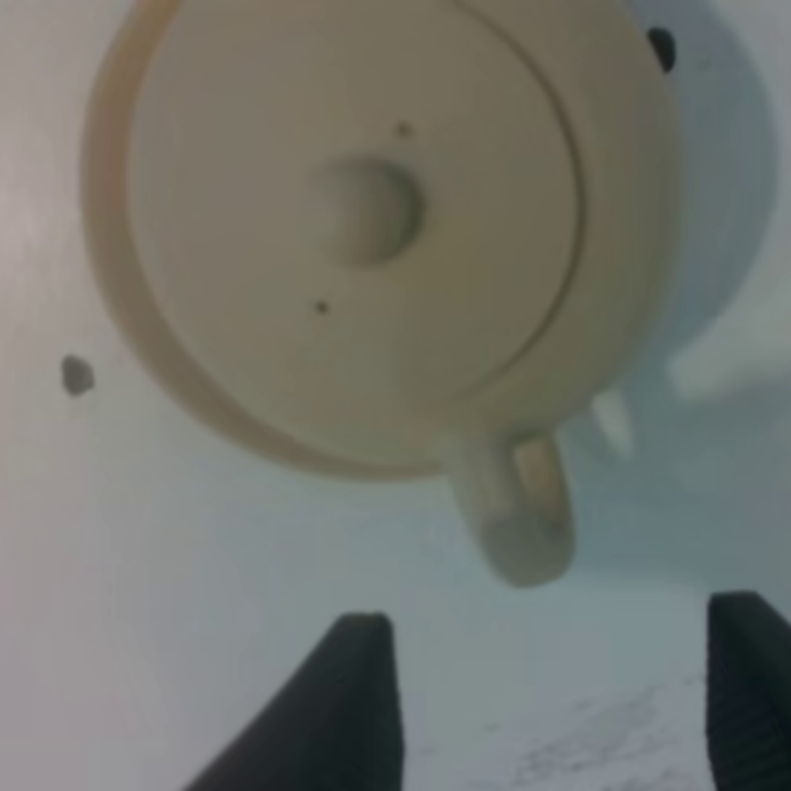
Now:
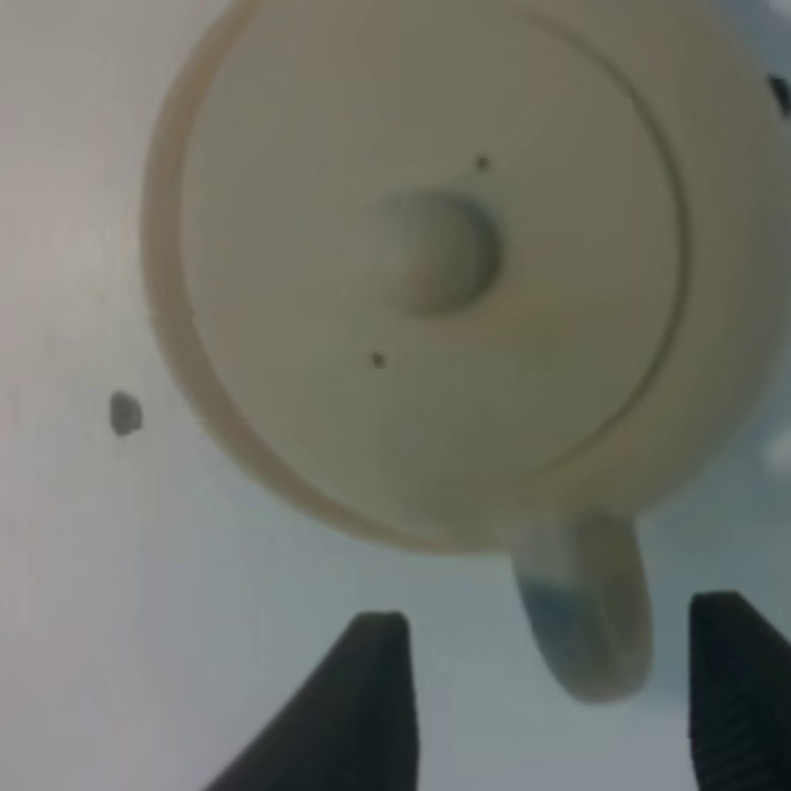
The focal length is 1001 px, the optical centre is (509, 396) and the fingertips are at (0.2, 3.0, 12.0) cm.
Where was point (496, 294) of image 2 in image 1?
[421, 243]
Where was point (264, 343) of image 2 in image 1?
[216, 297]
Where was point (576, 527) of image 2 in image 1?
[502, 437]
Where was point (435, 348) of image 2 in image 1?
[375, 289]
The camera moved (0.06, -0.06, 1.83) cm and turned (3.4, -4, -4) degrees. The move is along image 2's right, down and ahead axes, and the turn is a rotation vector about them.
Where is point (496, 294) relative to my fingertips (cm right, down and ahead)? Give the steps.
Same point in image 1: (421, 243)
Lens distortion: small
Corrected for the turn = (421, 243) rotated by (-3.4, 4, 4) degrees = (500, 300)
Disparity in y = 300 - 294 = 6 px, too small to triangulate
Estimated depth ~ 12.5 cm
Right of the camera = (x - centre x) * depth / focal length = (496 - 509) * 12.5 / 1001 = -0.2 cm
Down from the camera = (y - centre y) * depth / focal length = (294 - 396) * 12.5 / 1001 = -1.3 cm
Offset = (right, down, depth) - fingertips = (-0.2, -1.3, 12.5) - (0.2, 3.0, 12.0) = (-0.4, -4.3, 0.5) cm
Between the fingers? no
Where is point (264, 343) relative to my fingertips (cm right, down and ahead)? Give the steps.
Same point in image 1: (216, 297)
Lens distortion: small
Corrected for the turn = (216, 297) rotated by (-3.4, 4, 4) degrees = (297, 341)
Disparity in x = 297 - 264 = 33 px
Pixels from centre = 297 - 509 = -212 px
Depth = (focal length * move right - pixels from centre * move ahead) / disparity = (1001 * 0.06 - (-212) * 1.83) / 33 = (60.06 - (-387.96)) / 33 = 448.02 / 33 = 13.6 cm
Right of the camera = (x - centre x) * depth / focal length = (264 - 509) * 13.6 / 1001 = -3.3 cm
Down from the camera = (y - centre y) * depth / focal length = (343 - 396) * 13.6 / 1001 = -0.7 cm
Offset = (right, down, depth) - fingertips = (-3.3, -0.7, 13.6) - (0.2, 3.0, 12.0) = (-3.5, -3.7, 1.6) cm
Between the fingers? no
